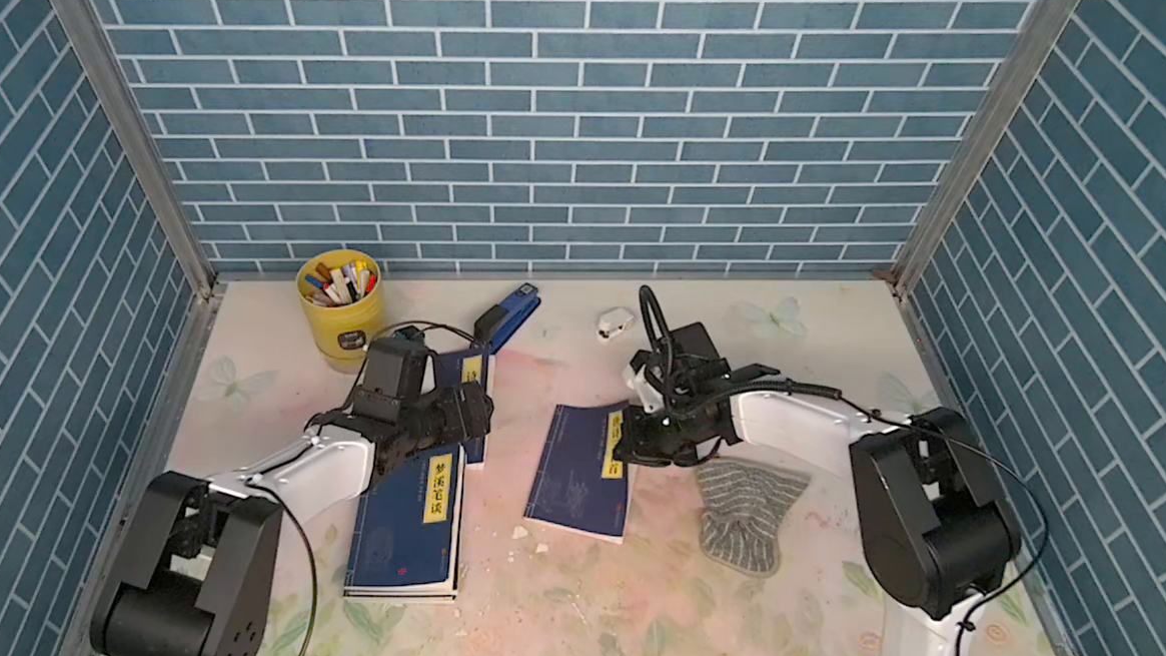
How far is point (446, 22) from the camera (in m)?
0.935
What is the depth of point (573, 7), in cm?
92.1
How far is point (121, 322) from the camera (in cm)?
103.5
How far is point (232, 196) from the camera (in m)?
1.145
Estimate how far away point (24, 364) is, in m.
0.826
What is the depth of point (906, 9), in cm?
92.3
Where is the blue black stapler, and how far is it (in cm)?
(497, 323), 112.2 cm
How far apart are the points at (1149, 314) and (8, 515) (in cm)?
124.3
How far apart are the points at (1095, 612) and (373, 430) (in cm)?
86.5
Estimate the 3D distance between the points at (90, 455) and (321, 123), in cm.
54.1
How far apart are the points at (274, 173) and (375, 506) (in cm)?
53.2
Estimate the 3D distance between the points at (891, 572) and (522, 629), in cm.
45.6
